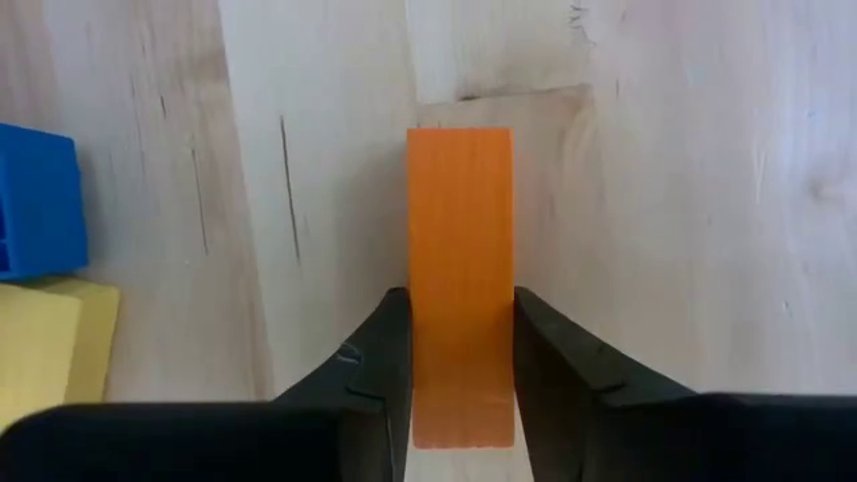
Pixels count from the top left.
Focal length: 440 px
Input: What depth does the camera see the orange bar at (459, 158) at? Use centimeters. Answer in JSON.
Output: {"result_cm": 8.8}
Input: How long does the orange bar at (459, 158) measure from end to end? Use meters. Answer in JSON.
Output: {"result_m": 0.065}
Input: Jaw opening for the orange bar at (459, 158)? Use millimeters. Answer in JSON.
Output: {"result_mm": 21}
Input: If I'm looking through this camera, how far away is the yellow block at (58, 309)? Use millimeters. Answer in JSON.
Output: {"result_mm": 91}
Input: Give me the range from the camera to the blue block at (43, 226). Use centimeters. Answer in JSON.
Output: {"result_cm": 9.5}
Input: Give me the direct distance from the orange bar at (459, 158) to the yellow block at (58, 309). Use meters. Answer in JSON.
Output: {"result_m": 0.090}
